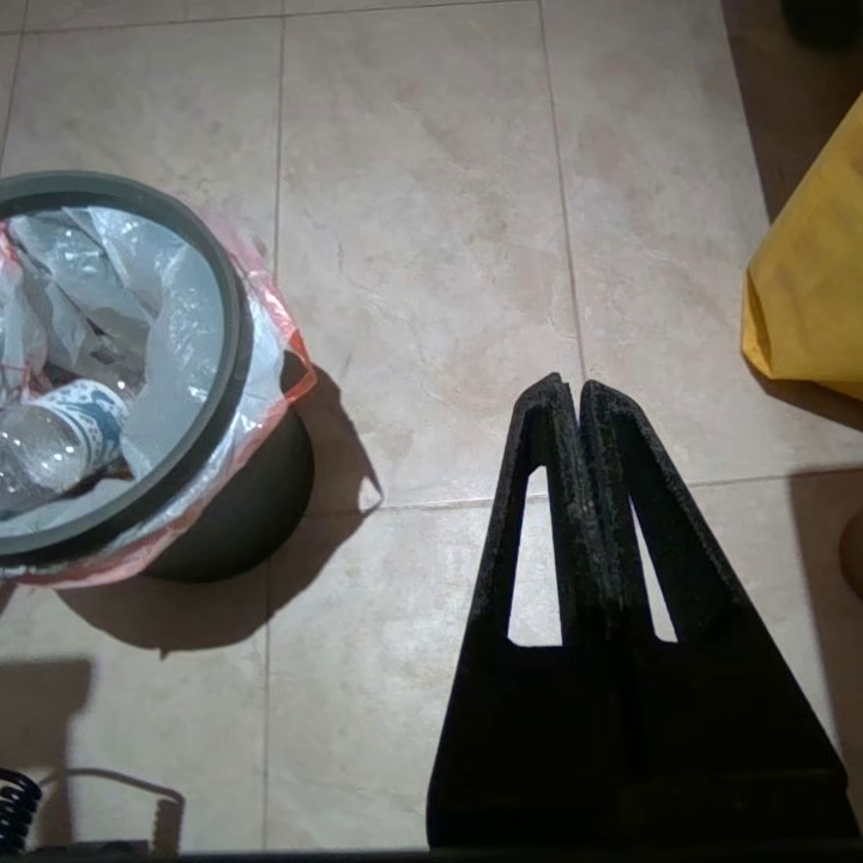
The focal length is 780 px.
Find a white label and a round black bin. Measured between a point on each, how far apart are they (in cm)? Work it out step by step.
White label: at (83, 403), depth ≈ 53.4 cm
Round black bin: at (248, 519), depth ≈ 61.6 cm
Gap in the image plane ≈ 12.4 cm
Depth gap = 61.6 - 53.4 = 8.2 cm
Distance = √(gap in the image plane² + depth gap²) = √(12.4² + 8.2²) = 14.9 cm
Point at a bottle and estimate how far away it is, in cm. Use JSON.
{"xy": [46, 441], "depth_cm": 51.2}
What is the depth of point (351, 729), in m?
0.658
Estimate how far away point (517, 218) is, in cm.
81.0
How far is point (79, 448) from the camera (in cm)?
51.7
